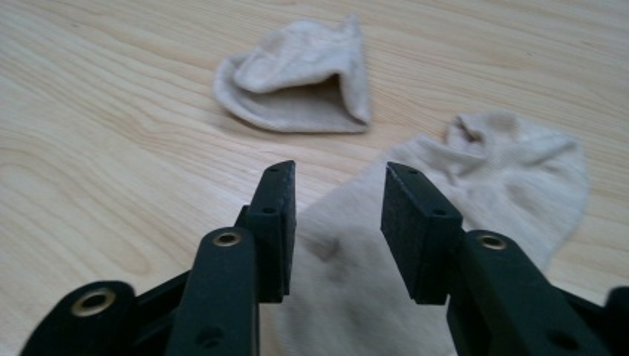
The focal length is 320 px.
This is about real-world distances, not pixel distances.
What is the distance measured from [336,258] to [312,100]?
9.0 cm

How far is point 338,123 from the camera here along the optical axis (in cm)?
17.5

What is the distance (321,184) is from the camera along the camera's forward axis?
0.515 ft

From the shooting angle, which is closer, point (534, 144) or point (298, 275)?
point (298, 275)

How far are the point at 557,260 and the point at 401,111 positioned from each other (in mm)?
106

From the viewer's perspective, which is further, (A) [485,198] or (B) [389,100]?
(B) [389,100]

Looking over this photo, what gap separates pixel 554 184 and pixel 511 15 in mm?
181

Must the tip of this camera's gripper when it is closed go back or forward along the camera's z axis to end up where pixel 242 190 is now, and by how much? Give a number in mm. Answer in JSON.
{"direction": "forward", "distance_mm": 41}

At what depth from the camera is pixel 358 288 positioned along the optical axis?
12.5cm

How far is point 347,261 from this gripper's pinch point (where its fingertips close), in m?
0.033

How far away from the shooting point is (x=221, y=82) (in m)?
0.173

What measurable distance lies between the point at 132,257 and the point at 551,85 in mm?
263

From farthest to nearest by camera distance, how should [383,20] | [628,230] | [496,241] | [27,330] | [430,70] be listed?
[383,20], [430,70], [628,230], [27,330], [496,241]

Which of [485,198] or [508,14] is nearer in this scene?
[485,198]

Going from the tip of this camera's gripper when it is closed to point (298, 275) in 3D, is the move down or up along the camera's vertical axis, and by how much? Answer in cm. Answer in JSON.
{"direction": "down", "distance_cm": 3.0}

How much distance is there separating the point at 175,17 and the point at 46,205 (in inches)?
6.75

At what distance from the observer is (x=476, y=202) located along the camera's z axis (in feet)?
0.495

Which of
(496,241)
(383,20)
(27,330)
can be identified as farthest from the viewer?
(383,20)

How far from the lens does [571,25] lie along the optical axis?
0.259 m

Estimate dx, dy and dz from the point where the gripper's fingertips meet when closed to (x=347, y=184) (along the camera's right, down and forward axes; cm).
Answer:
(0.8, -0.5, 4.4)

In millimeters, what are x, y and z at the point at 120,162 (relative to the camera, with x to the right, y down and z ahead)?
(-97, -8, 162)

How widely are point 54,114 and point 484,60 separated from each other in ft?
0.903

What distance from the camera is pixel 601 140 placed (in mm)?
182

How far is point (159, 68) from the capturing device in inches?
8.18

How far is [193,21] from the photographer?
0.244m

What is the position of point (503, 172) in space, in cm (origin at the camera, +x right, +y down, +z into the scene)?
(9.7, -0.3, 16.3)

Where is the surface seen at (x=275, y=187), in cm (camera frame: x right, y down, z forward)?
(-1.0, 0.2, 8.8)
